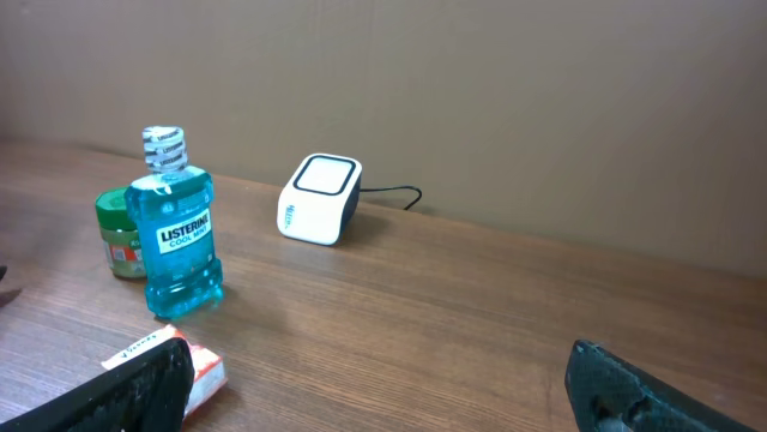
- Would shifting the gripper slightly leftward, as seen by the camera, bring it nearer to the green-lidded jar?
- yes
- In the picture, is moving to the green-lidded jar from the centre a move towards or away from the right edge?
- away from
